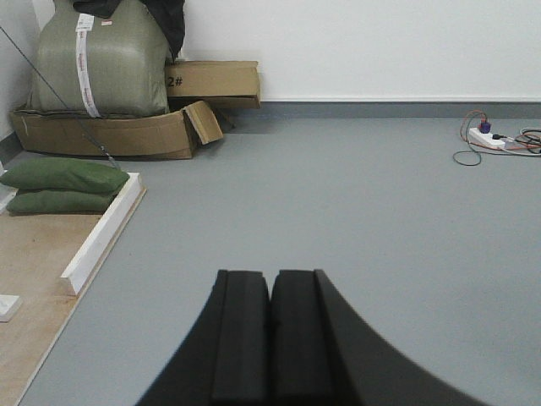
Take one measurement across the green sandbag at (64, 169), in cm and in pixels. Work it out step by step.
Real size ≈ 13.2 cm
Edges: (64, 188), (65, 157)
Size in pixels = √((65 - 64)² + (188 - 157)²) = 31 px
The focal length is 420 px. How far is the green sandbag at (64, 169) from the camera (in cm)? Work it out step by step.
Distance = focal length · real size / size in pixels = 420 · 13.2 / 31 = 178.8 cm
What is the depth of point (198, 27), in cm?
234.0
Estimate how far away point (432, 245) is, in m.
1.53
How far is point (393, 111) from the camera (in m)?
2.51
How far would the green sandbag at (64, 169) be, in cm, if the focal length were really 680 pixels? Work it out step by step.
Distance = focal length · real size / size in pixels = 680 · 13.2 / 31 = 289.5 cm
